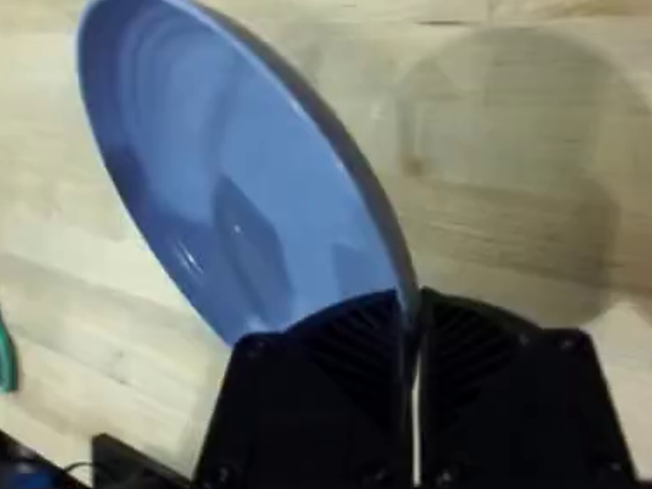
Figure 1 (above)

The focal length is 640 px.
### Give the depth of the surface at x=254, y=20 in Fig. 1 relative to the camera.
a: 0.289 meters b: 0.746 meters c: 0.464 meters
c

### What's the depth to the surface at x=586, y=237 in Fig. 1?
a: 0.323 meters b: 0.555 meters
a

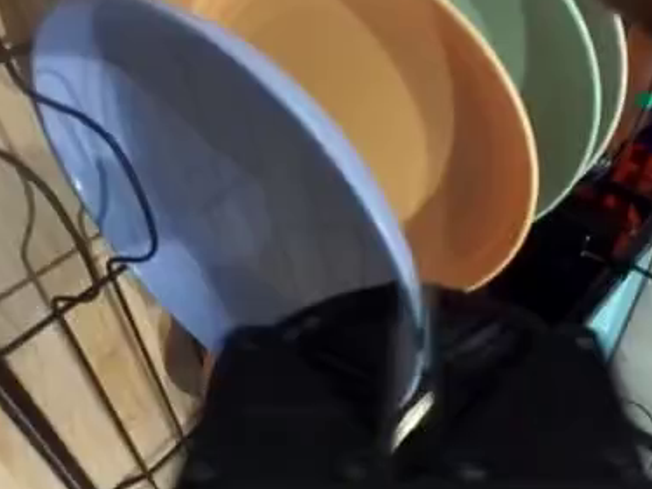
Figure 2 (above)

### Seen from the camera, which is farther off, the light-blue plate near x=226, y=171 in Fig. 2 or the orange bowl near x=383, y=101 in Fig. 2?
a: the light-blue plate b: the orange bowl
b

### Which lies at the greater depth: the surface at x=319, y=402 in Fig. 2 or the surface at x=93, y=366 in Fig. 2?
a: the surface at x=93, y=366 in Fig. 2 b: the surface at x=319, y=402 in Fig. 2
a

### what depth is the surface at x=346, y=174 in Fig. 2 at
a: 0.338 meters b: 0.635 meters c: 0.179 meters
c

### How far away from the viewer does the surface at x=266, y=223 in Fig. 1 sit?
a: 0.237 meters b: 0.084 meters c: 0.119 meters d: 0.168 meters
a

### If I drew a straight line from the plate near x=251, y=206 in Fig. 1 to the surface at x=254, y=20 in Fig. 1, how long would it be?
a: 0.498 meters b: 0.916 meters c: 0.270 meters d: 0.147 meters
c

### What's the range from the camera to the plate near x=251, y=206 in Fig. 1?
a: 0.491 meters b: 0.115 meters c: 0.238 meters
c

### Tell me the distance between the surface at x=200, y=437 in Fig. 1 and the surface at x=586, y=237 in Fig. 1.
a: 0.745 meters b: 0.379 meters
b

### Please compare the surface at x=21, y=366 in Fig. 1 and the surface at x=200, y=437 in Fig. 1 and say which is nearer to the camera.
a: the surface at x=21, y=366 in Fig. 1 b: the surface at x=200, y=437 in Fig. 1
b

